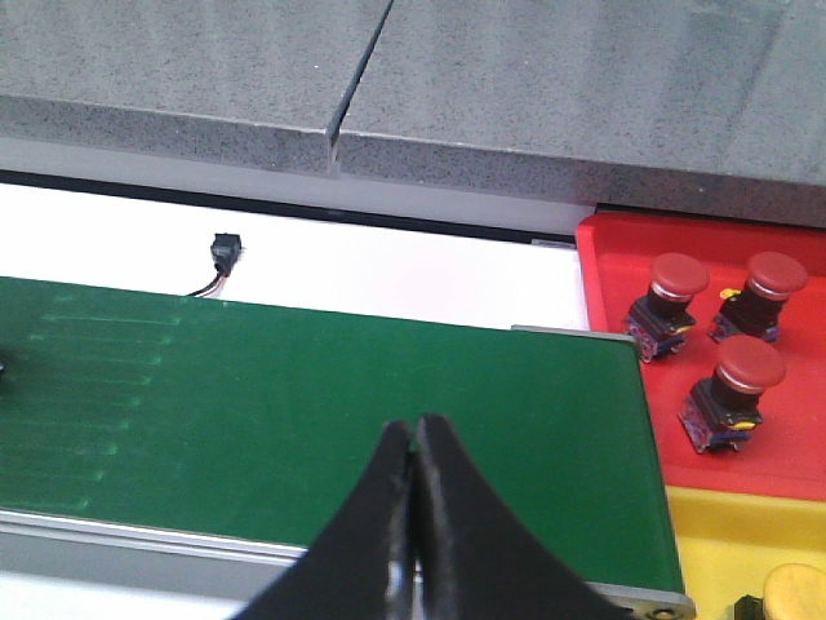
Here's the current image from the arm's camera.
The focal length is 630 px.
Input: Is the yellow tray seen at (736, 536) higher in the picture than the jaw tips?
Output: no
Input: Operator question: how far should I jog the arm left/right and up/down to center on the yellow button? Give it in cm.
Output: right by 16.5, then down by 14.6
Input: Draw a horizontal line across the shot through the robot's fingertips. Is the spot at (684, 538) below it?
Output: yes
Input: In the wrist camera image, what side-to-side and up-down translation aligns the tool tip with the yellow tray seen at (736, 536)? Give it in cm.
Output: right by 18.4, then down by 18.8
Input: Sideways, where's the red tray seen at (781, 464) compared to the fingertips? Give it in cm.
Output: right by 23.2
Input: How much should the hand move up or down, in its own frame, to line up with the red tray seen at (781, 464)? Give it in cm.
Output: down by 17.3
